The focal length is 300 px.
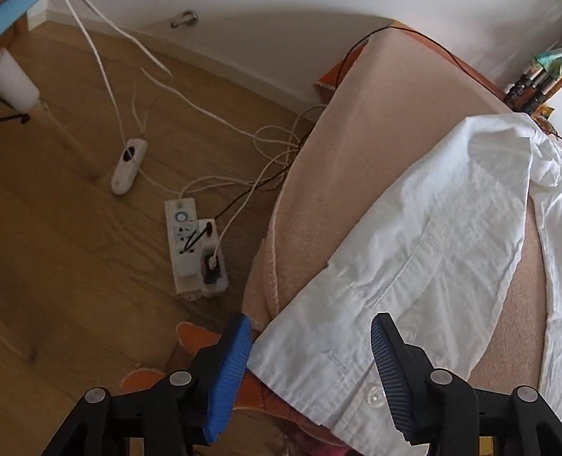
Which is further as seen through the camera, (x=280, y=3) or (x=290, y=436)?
(x=280, y=3)

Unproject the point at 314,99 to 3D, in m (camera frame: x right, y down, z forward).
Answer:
(0.077, -0.320, 0.701)

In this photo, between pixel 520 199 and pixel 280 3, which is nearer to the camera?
pixel 520 199

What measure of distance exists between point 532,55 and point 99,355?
3.115ft

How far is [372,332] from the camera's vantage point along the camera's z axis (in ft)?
0.35

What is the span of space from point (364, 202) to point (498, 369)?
14.4cm

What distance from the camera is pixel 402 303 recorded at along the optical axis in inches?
5.70

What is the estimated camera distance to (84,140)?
533mm

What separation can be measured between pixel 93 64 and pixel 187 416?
3.016 ft

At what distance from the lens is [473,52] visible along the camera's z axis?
437 mm

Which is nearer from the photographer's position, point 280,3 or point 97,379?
point 97,379

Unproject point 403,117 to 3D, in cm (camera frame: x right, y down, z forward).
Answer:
(10.9, -10.2, 24.6)

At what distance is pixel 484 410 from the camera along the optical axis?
2.15 inches

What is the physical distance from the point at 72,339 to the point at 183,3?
0.78 metres

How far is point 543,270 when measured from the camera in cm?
20.4

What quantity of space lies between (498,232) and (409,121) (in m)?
0.13

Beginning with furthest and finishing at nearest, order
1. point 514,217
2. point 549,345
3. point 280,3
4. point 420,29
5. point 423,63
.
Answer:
point 280,3 > point 420,29 > point 423,63 > point 514,217 > point 549,345

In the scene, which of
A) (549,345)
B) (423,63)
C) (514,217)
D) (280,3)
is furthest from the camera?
(280,3)

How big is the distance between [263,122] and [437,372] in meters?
0.69

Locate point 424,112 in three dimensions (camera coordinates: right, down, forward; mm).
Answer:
(145, -122, 269)

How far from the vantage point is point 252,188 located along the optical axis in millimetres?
589

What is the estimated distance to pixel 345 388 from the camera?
11.8cm

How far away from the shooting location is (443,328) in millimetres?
143
